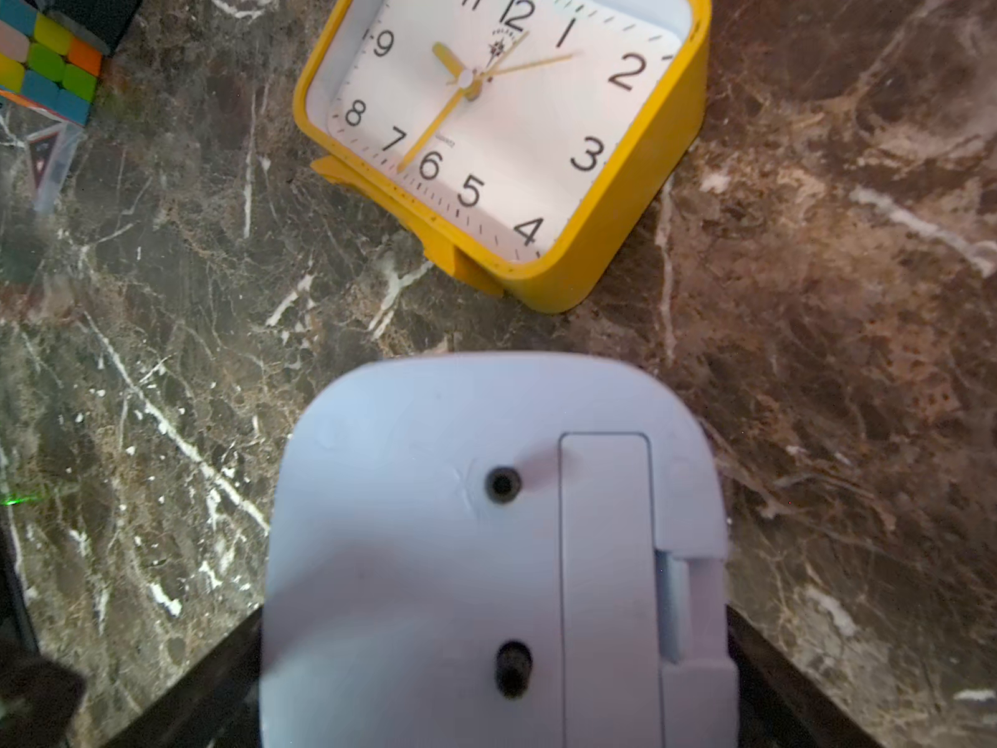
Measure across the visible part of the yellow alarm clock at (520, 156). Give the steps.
True size ≈ 13.6 cm
Edges: (328, 156), (682, 156)
Size in the image = 682 - 328 = 354 px
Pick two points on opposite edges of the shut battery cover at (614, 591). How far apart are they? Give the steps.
True size ≈ 1.7 cm
Edges: (563, 593), (656, 591)
Size in the image = √((656 - 563)² + (593 - 591)²) = 93 px
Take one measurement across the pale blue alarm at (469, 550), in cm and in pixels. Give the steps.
True size ≈ 8.7 cm
Edges: (269, 550), (727, 550)
Size in the image = 727 - 269 = 458 px
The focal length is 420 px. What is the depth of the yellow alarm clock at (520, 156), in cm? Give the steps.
Depth = focal length · true size / size in the image = 420 · 13.6 / 354 = 16.1 cm
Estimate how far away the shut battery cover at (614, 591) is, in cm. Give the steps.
Depth = focal length · true size / size in the image = 420 · 1.7 / 93 = 7.7 cm
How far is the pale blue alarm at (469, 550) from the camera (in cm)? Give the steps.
Depth = focal length · true size / size in the image = 420 · 8.7 / 458 = 8.0 cm
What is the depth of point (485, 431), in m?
0.082
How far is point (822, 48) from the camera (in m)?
0.142
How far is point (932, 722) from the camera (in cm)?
12.0
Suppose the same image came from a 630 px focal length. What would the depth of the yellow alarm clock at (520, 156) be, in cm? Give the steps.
Depth = focal length · true size / size in the image = 630 · 13.6 / 354 = 24.2 cm
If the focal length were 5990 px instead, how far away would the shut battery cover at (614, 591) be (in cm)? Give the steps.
Depth = focal length · true size / size in the image = 5990 · 1.7 / 93 = 109.5 cm
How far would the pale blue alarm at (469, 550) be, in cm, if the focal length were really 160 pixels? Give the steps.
Depth = focal length · true size / size in the image = 160 · 8.7 / 458 = 3.0 cm
